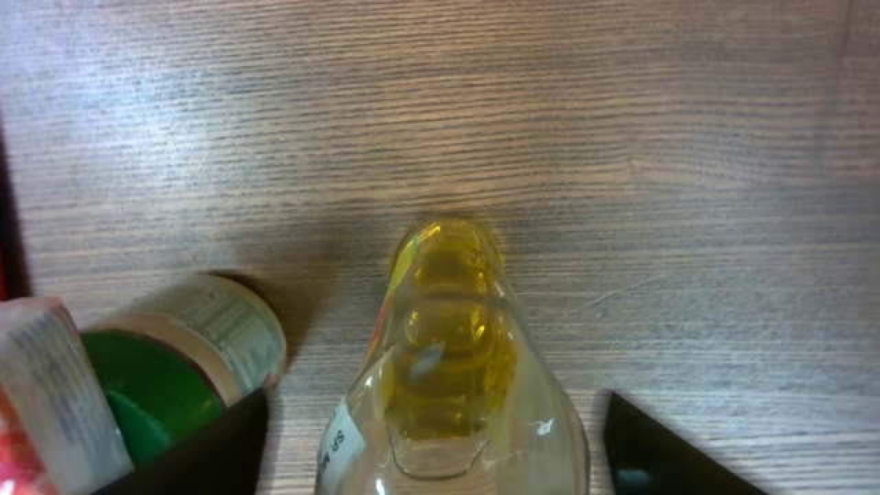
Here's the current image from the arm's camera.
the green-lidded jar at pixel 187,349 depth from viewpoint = 13.8 cm
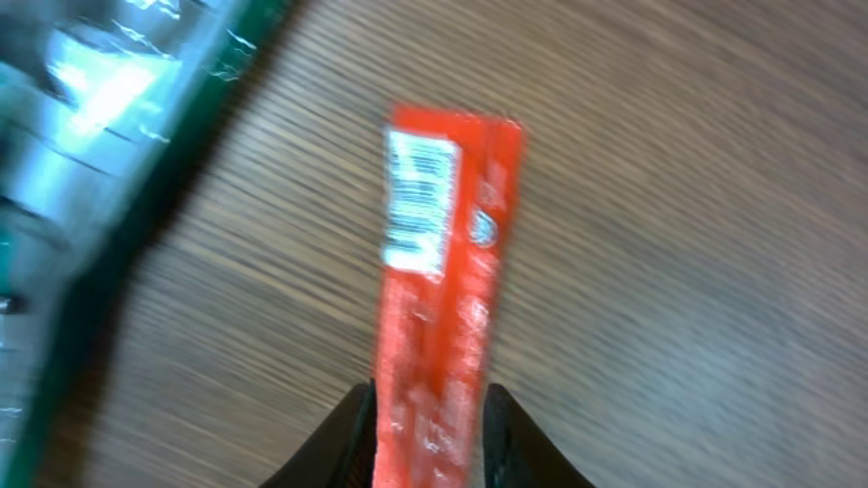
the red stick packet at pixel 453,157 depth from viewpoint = 11.0 cm
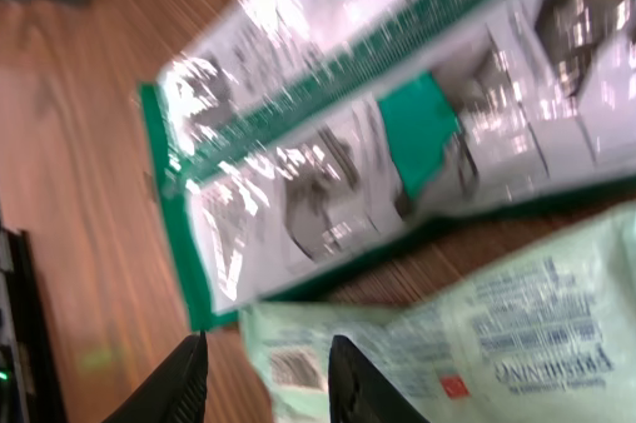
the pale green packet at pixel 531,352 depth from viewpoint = 9.5 cm
